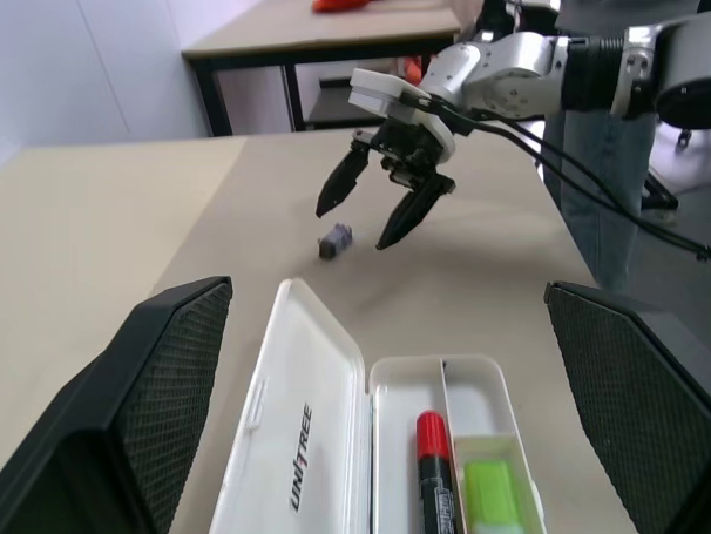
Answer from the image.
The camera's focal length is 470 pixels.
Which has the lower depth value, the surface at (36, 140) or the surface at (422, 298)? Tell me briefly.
The closer one is the surface at (422, 298).

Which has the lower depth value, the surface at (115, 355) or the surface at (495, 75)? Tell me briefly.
The closer one is the surface at (115, 355).

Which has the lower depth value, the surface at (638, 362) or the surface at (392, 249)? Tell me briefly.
The closer one is the surface at (638, 362).

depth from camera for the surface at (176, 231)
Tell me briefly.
It's roughly 20.0in from the lens.

